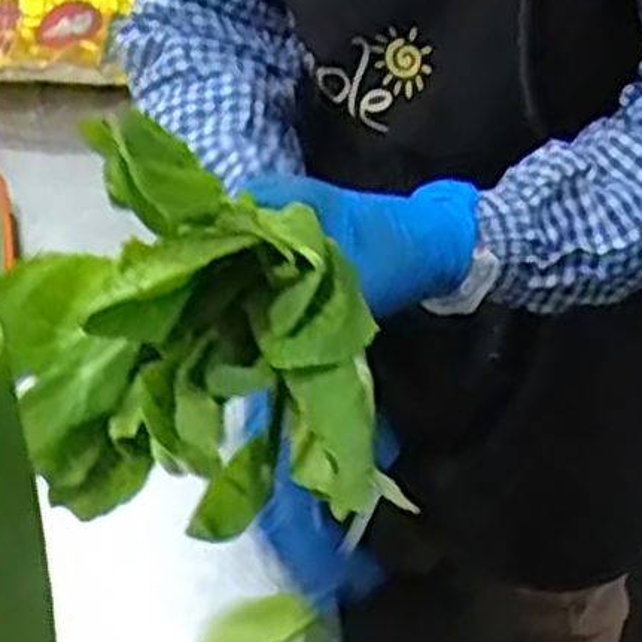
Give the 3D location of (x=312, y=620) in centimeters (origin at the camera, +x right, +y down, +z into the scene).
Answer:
(-0.4, 15.2, 56.7)

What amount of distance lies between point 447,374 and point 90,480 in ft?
1.313

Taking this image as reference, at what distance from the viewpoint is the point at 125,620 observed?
3.196ft

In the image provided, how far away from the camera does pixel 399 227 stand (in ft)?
1.719

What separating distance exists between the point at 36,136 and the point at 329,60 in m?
0.498

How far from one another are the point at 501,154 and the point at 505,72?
49mm

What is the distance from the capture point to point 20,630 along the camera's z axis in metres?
0.250

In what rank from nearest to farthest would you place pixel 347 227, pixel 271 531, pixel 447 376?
pixel 347 227 → pixel 271 531 → pixel 447 376

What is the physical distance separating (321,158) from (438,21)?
17.4 cm

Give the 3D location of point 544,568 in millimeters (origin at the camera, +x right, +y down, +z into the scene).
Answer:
(198, 219, 972)

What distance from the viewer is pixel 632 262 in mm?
555

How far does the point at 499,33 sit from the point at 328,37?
11.2 cm

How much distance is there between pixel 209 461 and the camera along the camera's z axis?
1.242 feet

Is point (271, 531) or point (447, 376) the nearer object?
point (271, 531)

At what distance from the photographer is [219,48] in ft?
2.167

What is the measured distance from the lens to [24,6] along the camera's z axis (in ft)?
3.847

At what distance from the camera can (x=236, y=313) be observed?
43.4 centimetres

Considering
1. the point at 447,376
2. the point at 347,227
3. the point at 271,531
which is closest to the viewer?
the point at 347,227

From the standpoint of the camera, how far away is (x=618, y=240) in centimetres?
54.7

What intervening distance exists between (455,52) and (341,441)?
295mm

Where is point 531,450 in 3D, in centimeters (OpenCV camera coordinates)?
(16.0, 9.8, 83.7)

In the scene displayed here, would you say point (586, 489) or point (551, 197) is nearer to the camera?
point (551, 197)
